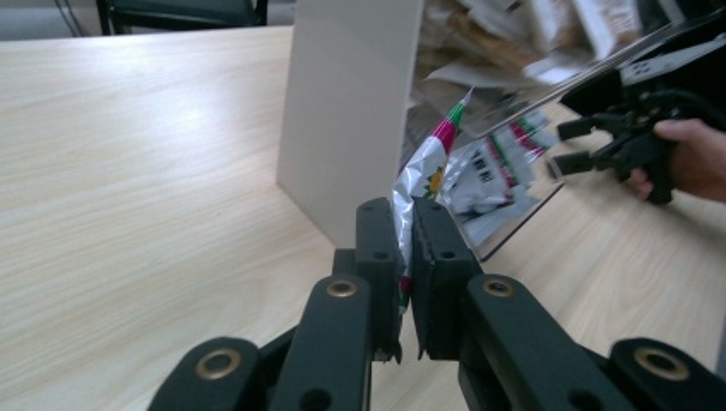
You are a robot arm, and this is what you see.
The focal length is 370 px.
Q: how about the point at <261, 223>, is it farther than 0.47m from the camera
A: No.
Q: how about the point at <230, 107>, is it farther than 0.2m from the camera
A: Yes.
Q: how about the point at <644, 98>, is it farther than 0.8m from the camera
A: No.
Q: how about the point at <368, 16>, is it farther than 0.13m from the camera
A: Yes.
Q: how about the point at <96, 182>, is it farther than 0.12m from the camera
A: Yes.
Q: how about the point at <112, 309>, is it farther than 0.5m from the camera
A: No.
